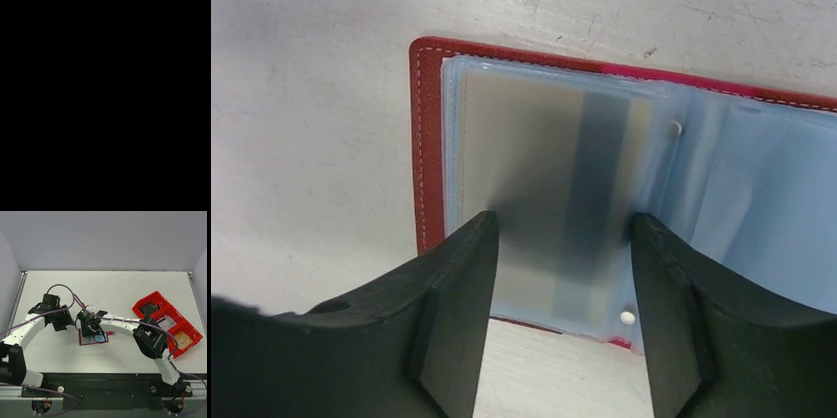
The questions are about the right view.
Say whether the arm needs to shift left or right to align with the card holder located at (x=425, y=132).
left

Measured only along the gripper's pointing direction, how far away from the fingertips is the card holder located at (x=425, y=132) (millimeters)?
24 millimeters

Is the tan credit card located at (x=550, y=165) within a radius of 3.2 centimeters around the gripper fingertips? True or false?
true

